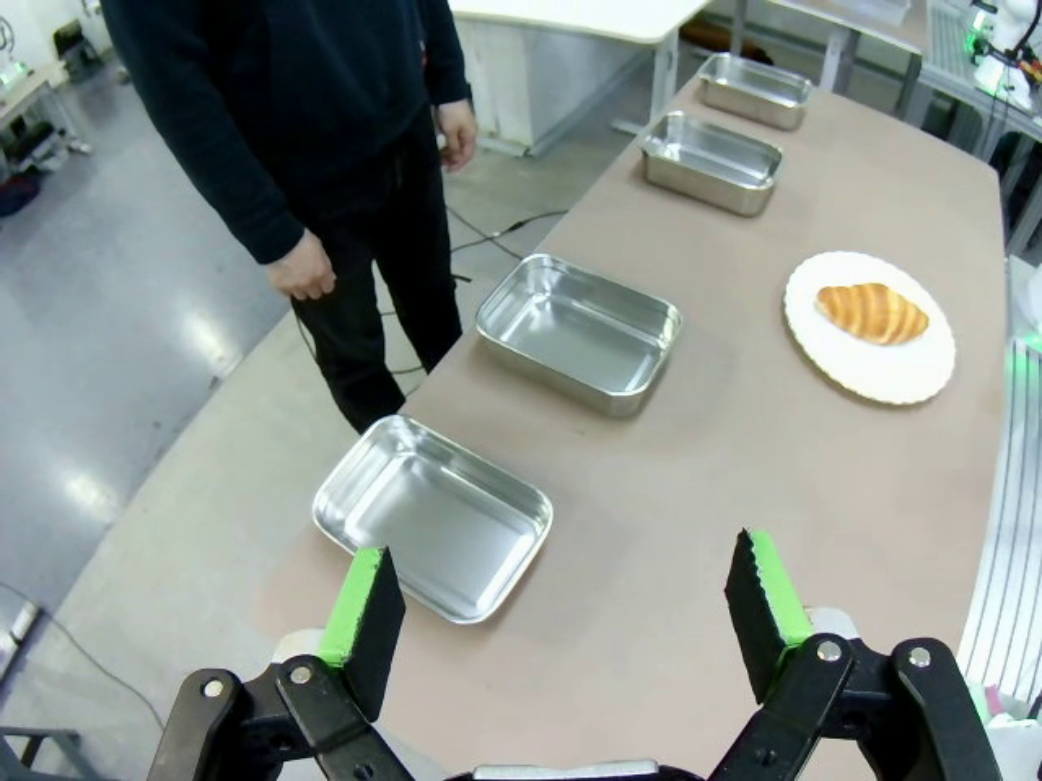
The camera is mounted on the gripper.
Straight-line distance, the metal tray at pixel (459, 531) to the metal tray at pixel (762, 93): 88.4 centimeters.
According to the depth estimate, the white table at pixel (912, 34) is 130.3 centimeters from the camera.
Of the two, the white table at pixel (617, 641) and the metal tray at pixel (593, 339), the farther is the metal tray.
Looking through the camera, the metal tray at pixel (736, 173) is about 76.6 centimeters away.
